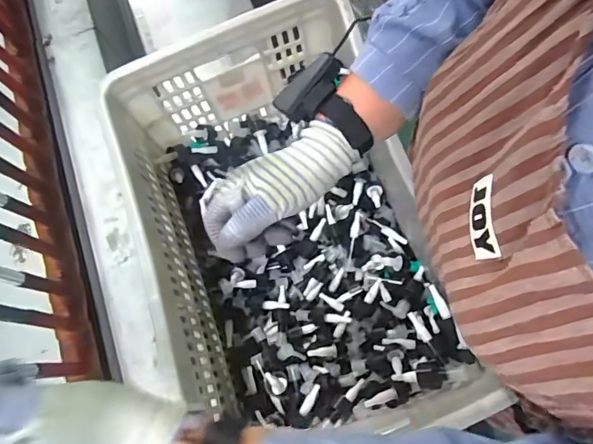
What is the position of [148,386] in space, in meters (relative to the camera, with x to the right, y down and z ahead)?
(-0.181, 0.200, 0.560)

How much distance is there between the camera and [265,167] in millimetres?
414

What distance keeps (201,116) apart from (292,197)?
0.390m

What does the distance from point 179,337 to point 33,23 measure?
0.605 metres

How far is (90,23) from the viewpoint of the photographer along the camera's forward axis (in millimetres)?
750

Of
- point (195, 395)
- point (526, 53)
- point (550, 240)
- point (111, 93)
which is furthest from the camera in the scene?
point (111, 93)

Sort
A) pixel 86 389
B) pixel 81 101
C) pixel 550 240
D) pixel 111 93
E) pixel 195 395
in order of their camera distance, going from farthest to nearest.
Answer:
pixel 81 101
pixel 111 93
pixel 195 395
pixel 86 389
pixel 550 240

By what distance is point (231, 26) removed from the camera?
1.915 feet

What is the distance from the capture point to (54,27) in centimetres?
74.5

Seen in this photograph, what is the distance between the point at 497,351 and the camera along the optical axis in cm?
27.9

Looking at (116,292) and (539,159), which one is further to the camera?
(116,292)

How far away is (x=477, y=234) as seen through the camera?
0.283m

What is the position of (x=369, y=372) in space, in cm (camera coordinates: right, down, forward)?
(10.0, 20.7, 63.7)

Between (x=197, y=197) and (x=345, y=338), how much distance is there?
0.323 m

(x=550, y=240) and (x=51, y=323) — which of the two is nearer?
(x=550, y=240)

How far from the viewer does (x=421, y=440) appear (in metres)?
0.321

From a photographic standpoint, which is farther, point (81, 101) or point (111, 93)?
point (81, 101)

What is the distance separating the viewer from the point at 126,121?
0.662m

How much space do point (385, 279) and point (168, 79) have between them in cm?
41.6

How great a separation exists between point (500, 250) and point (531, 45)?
11.2 cm

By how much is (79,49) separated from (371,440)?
716 mm

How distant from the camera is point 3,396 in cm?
27.9

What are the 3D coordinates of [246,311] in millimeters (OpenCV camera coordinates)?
(-80, 142, 727)
